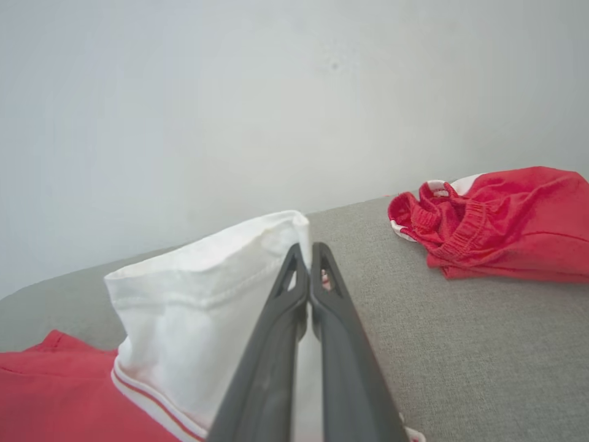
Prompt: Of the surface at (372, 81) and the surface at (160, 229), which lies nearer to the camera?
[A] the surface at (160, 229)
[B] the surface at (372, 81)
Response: [B] the surface at (372, 81)

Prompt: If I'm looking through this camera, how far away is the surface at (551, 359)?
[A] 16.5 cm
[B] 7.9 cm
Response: [A] 16.5 cm

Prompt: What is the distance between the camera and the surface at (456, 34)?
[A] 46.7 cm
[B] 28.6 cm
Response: [A] 46.7 cm

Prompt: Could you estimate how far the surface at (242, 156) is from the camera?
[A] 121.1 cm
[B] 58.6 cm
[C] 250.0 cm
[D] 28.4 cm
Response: [B] 58.6 cm

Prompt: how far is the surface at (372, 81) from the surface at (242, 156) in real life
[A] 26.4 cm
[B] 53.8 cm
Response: [A] 26.4 cm

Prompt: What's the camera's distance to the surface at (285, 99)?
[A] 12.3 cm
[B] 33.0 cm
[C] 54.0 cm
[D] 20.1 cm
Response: [C] 54.0 cm

